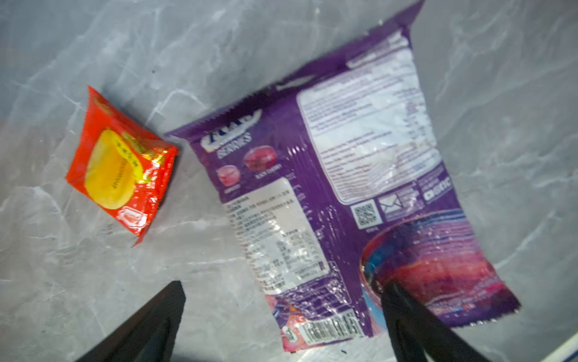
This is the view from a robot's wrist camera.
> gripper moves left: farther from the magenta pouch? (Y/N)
Y
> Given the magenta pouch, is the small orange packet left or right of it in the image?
left
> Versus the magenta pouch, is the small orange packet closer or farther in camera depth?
farther
